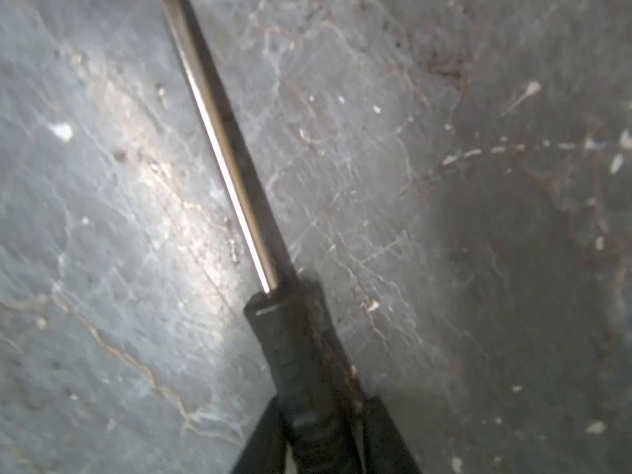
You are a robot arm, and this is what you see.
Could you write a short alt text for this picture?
A screwdriver with a black handle lies on a worn, cracked grey surface, with dark gripper tips at the bottom edge.
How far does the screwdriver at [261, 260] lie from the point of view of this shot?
about 3.2 inches
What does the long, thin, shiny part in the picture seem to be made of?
It seems to be made of metal.
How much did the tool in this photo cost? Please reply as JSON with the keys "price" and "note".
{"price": null, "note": "The photo can't show what the tool cost, so I can't tell."}
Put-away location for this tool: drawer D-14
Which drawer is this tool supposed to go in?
Drawer D-14
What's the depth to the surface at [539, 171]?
about 3.2 inches
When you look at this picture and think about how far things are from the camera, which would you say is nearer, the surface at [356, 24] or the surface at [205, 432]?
the surface at [356, 24]
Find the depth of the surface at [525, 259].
about 3.4 inches
